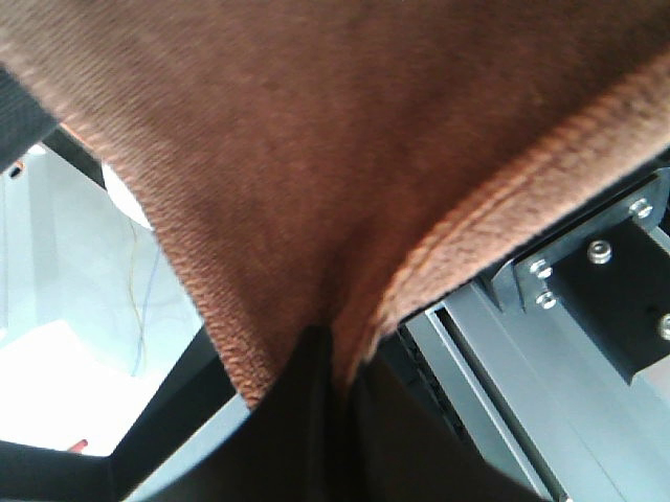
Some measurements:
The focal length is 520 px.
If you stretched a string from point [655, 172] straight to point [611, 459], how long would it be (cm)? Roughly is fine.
16
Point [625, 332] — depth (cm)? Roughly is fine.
21
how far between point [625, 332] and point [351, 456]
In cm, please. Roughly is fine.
18
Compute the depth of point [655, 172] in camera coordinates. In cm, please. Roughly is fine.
22
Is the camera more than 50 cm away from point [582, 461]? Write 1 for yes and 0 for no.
0
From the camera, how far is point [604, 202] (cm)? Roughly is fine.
22
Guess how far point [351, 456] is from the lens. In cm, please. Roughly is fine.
8
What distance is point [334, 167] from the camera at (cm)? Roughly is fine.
12
